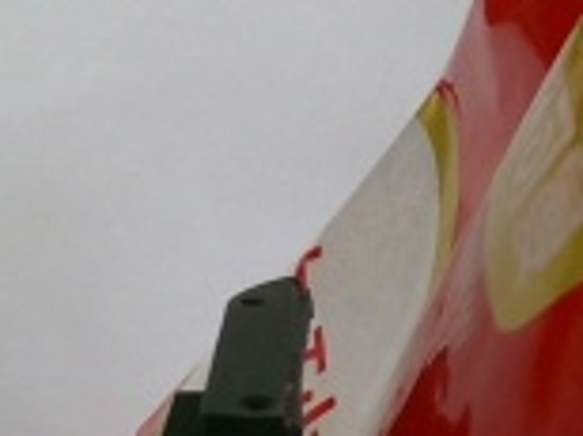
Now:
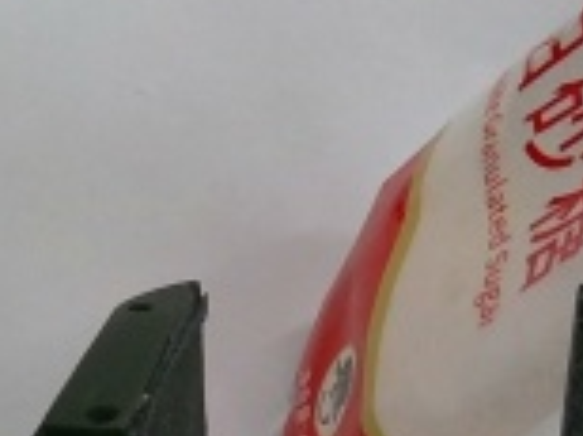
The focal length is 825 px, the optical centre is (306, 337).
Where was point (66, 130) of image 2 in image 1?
out of view
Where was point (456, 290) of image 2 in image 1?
out of view
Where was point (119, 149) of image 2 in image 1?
out of view
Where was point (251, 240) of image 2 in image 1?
out of view
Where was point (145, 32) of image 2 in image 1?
out of view
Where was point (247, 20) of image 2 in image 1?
out of view
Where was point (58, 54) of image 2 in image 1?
out of view
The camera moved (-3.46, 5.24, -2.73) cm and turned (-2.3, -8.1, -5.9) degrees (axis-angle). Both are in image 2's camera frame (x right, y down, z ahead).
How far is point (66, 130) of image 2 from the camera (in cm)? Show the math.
Match in image 1: out of view, so can't triangulate
Depth ≈ 24.2 cm
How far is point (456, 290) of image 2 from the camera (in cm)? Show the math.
Match in image 1: out of view, so can't triangulate
Depth ≈ 15.5 cm
